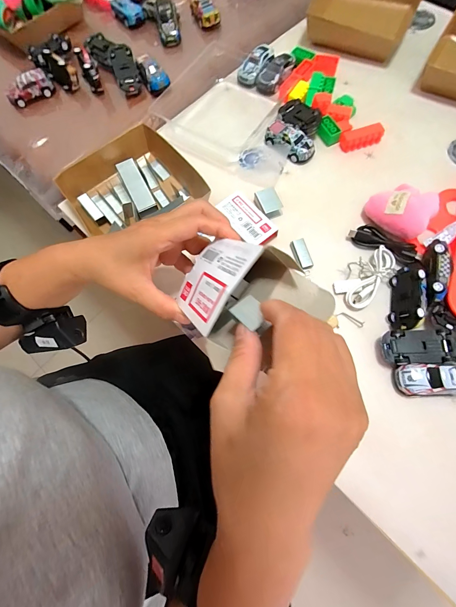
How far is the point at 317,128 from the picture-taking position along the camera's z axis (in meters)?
0.35

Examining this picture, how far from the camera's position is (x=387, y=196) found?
299 mm

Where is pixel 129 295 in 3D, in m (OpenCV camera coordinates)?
(-0.082, -0.006, 0.237)

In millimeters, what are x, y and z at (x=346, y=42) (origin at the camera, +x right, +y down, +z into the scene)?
(163, -357, 404)

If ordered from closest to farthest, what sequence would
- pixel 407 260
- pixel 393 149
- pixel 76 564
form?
pixel 76 564
pixel 407 260
pixel 393 149

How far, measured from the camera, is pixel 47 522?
0.609 ft

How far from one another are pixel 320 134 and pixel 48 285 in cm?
34.9

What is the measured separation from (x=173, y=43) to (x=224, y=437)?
540mm

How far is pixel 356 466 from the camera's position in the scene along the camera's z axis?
23.4 centimetres

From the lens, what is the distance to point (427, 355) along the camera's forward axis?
0.25m

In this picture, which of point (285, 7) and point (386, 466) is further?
point (285, 7)

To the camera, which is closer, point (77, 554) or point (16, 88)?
point (77, 554)

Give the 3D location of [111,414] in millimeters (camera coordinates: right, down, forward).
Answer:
(-139, 135, 337)

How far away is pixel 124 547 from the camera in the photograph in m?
0.21

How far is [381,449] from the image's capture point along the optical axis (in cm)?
23.9

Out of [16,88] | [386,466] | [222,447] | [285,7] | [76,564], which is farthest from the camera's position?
[285,7]

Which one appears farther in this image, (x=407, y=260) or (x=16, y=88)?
(x=16, y=88)

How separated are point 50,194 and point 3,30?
30.3 cm

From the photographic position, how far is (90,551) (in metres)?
0.18

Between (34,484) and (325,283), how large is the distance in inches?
11.88

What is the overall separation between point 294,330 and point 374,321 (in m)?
0.20

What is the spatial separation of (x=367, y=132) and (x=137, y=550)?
48.4 cm

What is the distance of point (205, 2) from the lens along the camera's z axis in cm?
43.6
